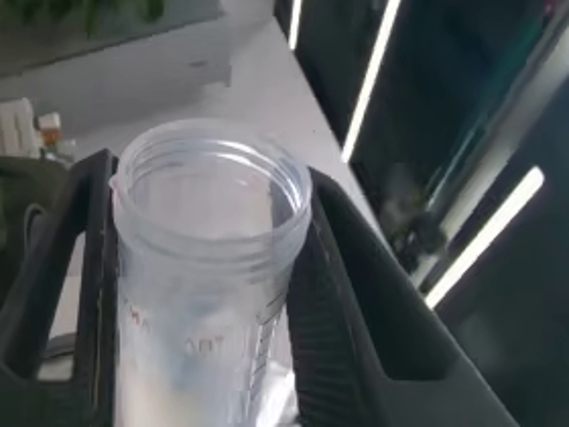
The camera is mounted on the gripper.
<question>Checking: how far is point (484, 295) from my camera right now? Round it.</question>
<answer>530 centimeters from the camera.</answer>
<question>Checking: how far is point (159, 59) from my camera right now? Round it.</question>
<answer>340 centimeters from the camera.</answer>
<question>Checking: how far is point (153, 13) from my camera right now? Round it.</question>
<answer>317 centimeters from the camera.</answer>
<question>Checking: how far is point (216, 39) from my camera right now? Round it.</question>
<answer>345 centimeters from the camera.</answer>
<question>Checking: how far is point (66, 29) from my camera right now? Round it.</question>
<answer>314 centimeters from the camera.</answer>
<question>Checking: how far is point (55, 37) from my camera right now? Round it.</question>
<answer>312 centimeters from the camera.</answer>
